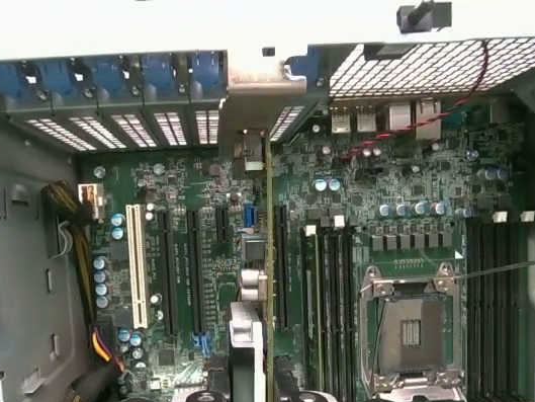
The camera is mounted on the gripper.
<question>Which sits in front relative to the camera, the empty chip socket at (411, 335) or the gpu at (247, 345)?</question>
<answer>gpu</answer>
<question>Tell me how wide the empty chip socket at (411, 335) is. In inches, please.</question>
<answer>3.1</answer>
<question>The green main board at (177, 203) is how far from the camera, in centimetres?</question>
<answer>28.6</answer>
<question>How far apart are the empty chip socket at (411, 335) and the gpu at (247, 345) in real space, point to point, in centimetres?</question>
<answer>21.4</answer>
